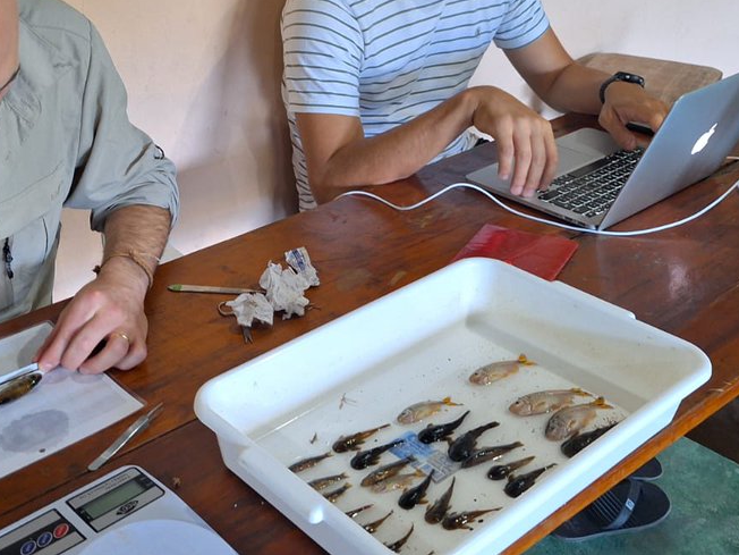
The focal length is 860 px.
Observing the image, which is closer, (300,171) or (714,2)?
(300,171)

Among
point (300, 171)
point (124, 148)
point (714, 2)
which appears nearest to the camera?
point (124, 148)

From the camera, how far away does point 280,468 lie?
0.78m

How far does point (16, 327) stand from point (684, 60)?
9.26 ft

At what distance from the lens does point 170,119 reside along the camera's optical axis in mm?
1739

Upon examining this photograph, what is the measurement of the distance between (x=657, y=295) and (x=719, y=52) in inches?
99.0

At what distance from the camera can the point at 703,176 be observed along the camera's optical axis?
5.17ft

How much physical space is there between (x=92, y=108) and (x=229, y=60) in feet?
2.03

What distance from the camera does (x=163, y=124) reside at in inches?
68.2

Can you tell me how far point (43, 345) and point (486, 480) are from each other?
0.54 metres

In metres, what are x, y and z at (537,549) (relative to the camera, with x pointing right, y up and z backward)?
(0.33, -0.54, -1.84)

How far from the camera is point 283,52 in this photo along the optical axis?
5.64 feet

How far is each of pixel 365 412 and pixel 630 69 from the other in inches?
74.1

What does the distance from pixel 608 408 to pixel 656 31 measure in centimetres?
235

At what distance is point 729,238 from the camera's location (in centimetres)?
138

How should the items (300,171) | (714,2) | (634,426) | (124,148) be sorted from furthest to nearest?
(714,2) → (300,171) → (124,148) → (634,426)

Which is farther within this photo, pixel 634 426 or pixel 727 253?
pixel 727 253

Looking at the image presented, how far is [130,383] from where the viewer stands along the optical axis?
38.3 inches

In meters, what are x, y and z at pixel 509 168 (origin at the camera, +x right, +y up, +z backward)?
(0.21, 0.17, -1.34)

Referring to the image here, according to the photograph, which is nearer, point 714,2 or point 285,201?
point 285,201

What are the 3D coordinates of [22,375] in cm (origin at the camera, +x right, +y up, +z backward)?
(-40, -11, -97)

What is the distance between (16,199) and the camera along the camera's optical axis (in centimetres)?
114

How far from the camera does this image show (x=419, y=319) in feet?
3.55
